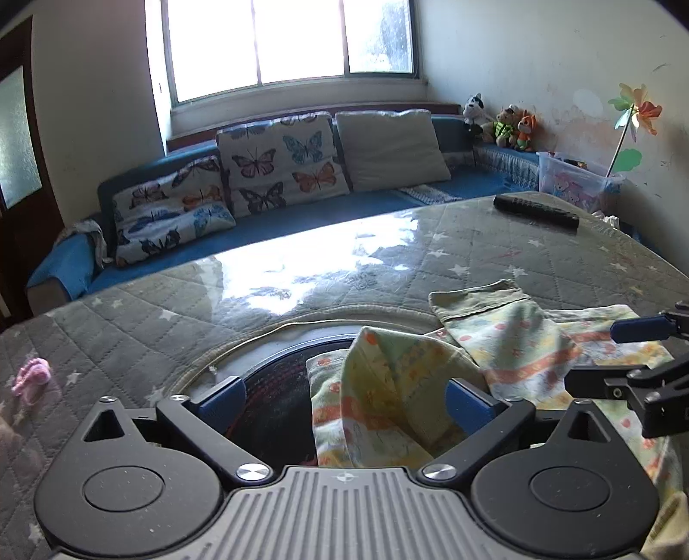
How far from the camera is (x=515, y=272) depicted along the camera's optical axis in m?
0.341

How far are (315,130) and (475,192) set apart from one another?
35.10 inches

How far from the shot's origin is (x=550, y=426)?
0.078 m

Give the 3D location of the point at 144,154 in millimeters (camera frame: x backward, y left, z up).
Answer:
(-1377, 1125, 826)

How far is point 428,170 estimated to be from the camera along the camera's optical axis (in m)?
1.665

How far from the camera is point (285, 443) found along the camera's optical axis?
0.201 m

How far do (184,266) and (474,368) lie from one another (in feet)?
1.295

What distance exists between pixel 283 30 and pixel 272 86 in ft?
1.785

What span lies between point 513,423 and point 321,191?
5.232ft

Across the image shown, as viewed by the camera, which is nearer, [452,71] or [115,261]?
[115,261]

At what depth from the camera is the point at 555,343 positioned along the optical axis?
0.749 ft

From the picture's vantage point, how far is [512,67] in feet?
4.641

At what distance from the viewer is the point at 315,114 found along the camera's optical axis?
146.3 cm

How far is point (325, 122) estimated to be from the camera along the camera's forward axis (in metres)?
1.488

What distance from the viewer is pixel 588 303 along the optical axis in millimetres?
284

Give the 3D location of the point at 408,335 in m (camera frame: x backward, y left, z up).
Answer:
(-0.191, -0.037, -0.020)

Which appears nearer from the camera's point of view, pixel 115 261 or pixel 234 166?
pixel 115 261

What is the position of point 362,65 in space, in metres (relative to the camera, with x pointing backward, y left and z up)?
(-2.152, -0.130, 1.991)

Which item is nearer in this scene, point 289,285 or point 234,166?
point 289,285

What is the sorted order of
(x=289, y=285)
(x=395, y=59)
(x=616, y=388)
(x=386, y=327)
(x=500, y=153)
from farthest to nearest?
1. (x=395, y=59)
2. (x=500, y=153)
3. (x=289, y=285)
4. (x=386, y=327)
5. (x=616, y=388)

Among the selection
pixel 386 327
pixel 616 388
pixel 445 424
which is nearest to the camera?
pixel 616 388

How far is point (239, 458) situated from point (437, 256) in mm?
353

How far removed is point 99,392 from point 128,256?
123.1 centimetres
